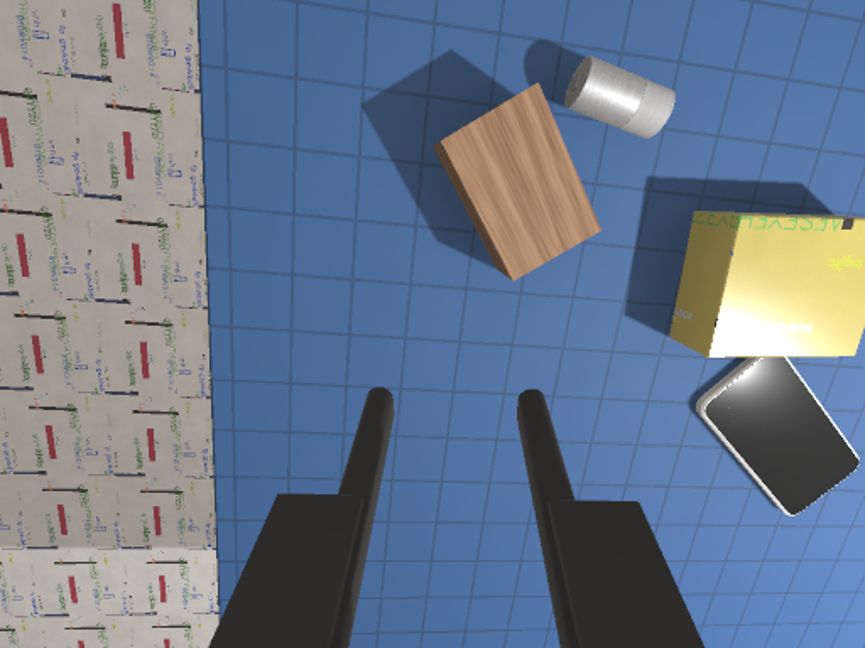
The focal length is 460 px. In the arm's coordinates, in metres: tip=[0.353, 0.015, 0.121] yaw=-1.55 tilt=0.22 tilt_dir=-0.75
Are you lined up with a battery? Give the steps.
Battery: at (619, 98)
Where the gripper would land: (415, 288)
Gap right in the picture ≈ 0.105 m
Gap up in the picture ≈ 0.101 m
Picture right, in the arm's axes = (cos(yaw), sin(yaw)) = (cos(-1.55), sin(-1.55)) = (0.021, -1.000)
Picture up, in the arm's axes = (-sin(yaw), cos(yaw)) = (1.000, 0.021)
Move = gap right · picture right + gap up · picture up = 0.105 · (0.021, -1.000) + 0.101 · (1.000, 0.021) = (0.103, -0.103) m
Goal = tip + move = (0.353, 0.015) + (0.103, -0.103) = (0.456, -0.088) m
Length of the move = √(0.103² + (-0.103)²) = 0.146 m
Lined up (within 0.02 m)? 0.146 ≥ 0.02, so no
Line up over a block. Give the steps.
Block: at (519, 184)
Where the gripper would land: (415, 288)
Gap right in the picture ≈ 0.051 m
Gap up in the picture ≈ 0.059 m
Picture right, in the arm's axes = (cos(yaw), sin(yaw)) = (cos(-1.55), sin(-1.55)) = (0.021, -1.000)
Picture up, in the arm's axes = (-sin(yaw), cos(yaw)) = (1.000, 0.021)
Move = gap right · picture right + gap up · picture up = 0.051 · (0.021, -1.000) + 0.059 · (1.000, 0.021) = (0.060, -0.050) m
Goal = tip + move = (0.353, 0.015) + (0.060, -0.050) = (0.413, -0.035) m
Length of the move = √(0.060² + (-0.050)²) = 0.078 m
Lined up already (within 0.02 m)? 0.078 ≥ 0.02, so no
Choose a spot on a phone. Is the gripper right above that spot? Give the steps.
Phone: at (777, 432)
Where the gripper would land: (415, 288)
Gap right in the picture ≈ 0.259 m
Gap up in the picture ≈ -0.115 m
Picture right, in the arm's axes = (cos(yaw), sin(yaw)) = (cos(-1.55), sin(-1.55)) = (0.021, -1.000)
Picture up, in the arm's axes = (-sin(yaw), cos(yaw)) = (1.000, 0.021)
Move = gap right · picture right + gap up · picture up = 0.259 · (0.021, -1.000) + (-0.115) · (1.000, 0.021) = (-0.110, -0.261) m
Goal = tip + move = (0.353, 0.015) + (-0.110, -0.261) = (0.243, -0.246) m
Length of the move = √((-0.110)² + (-0.261)²) = 0.283 m
Lined up (within 0.02 m)? 0.283 ≥ 0.02, so no
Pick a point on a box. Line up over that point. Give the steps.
Box: at (772, 286)
Where the gripper would land: (415, 288)
Gap right in the picture ≈ 0.201 m
Gap up in the picture ≈ 0.002 m
Picture right, in the arm's axes = (cos(yaw), sin(yaw)) = (cos(-1.55), sin(-1.55)) = (0.021, -1.000)
Picture up, in the arm's axes = (-sin(yaw), cos(yaw)) = (1.000, 0.021)
Move = gap right · picture right + gap up · picture up = 0.201 · (0.021, -1.000) + 0.002 · (1.000, 0.021) = (0.006, -0.201) m
Goal = tip + move = (0.353, 0.015) + (0.006, -0.201) = (0.359, -0.186) m
Length of the move = √(0.006² + (-0.201)²) = 0.201 m
Lined up already (within 0.02 m)? 0.201 ≥ 0.02, so no
